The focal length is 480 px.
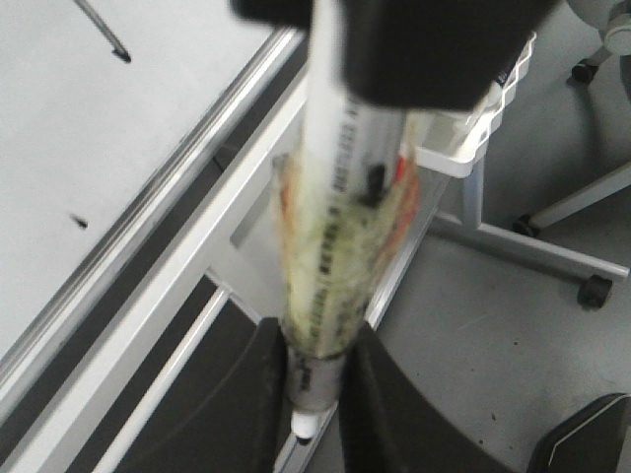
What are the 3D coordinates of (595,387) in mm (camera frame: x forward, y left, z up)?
(874, -497, -304)

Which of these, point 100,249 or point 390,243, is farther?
point 100,249

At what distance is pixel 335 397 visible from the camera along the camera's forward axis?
0.111 metres

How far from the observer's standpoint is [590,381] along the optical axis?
2.888 ft

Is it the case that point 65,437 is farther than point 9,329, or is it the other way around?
point 65,437

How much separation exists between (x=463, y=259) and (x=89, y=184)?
95.4 cm

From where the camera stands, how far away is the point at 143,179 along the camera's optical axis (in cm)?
23.3

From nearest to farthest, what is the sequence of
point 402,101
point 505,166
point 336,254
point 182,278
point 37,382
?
point 402,101, point 336,254, point 37,382, point 182,278, point 505,166

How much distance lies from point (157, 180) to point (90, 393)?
0.364ft

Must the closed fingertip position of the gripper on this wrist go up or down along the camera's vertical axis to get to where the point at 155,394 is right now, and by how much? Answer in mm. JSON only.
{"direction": "down", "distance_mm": 74}

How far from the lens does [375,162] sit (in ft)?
0.228

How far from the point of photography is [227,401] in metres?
0.078

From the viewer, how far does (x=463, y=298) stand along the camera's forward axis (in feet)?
3.334

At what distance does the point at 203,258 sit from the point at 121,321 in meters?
0.055

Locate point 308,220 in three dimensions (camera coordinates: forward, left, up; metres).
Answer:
(0.077, 0.001, -0.001)

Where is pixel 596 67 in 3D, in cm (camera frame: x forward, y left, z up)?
(129.2, -73.9, 39.3)

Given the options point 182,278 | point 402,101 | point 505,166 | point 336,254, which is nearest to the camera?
point 402,101

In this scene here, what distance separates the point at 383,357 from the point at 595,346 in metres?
0.982

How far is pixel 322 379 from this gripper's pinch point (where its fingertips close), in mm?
14

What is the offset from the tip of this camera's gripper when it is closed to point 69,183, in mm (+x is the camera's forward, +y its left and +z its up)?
(85, 101, 47)

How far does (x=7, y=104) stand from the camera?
0.566 feet

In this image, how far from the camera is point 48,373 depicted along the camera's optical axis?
0.222 metres

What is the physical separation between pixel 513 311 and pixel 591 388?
0.183 metres

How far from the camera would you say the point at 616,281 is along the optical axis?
0.934 meters

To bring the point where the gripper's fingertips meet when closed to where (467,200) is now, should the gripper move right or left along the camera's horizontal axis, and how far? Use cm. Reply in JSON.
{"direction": "right", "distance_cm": 29.6}

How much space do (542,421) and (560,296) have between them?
0.798ft
